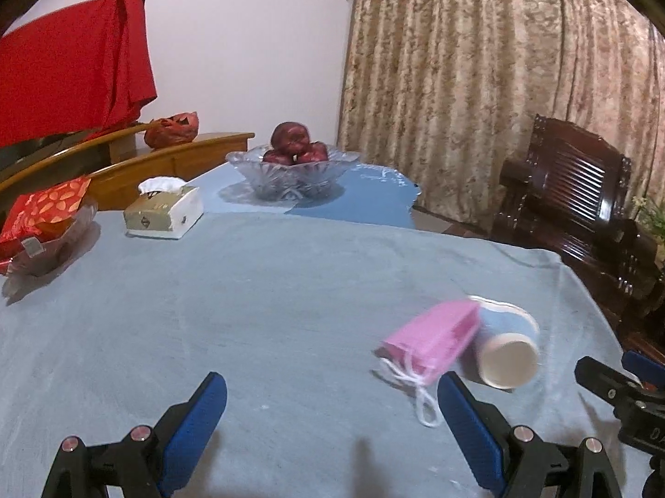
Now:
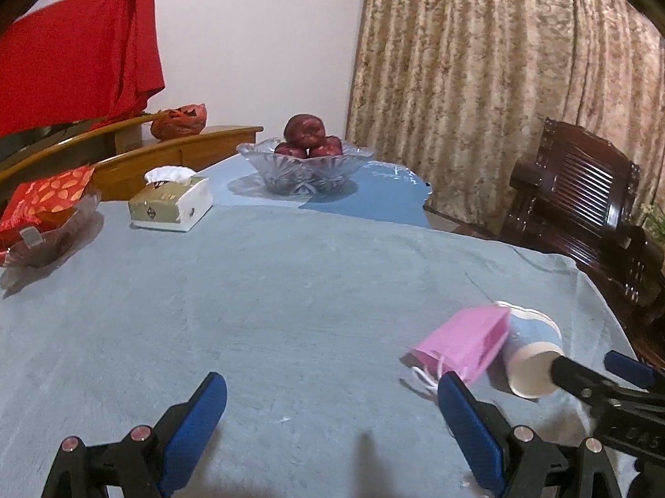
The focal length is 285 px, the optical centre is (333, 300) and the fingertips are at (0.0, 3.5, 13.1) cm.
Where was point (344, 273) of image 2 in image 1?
[325, 274]
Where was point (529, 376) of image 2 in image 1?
[501, 367]
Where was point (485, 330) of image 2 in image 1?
[453, 322]
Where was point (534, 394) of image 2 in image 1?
[508, 385]
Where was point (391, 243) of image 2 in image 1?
[371, 244]
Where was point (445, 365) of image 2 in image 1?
[413, 356]
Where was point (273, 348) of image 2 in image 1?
[257, 344]
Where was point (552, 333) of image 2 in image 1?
[524, 324]
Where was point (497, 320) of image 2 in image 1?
[467, 313]
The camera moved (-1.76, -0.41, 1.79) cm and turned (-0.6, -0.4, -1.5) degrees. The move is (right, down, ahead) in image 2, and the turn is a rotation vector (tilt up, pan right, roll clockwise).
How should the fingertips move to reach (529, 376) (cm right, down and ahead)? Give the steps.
Match in image 1: (501, 367)
Lens distortion: too large to triangulate
Estimated depth ≈ 17.3 cm
Right of the camera ≈ 14.9 cm
Down from the camera ≈ 5.8 cm
From the fingertips = (right, down, depth) − fingertips = (14.9, 5.8, 17.3) − (0.0, 3.5, 13.1) = (14.9, 2.3, 4.2) cm
If I closed now, would that point be between the fingertips? no
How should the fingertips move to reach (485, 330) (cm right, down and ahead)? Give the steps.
Match in image 1: (453, 322)
Lens distortion: too large to triangulate
Estimated depth ≈ 19.1 cm
Right of the camera ≈ 11.3 cm
Down from the camera ≈ 2.2 cm
From the fingertips = (right, down, depth) − fingertips = (11.3, 2.2, 19.1) − (0.0, 3.5, 13.1) = (11.3, -1.3, 6.0) cm
If I closed now, would that point be between the fingertips? no
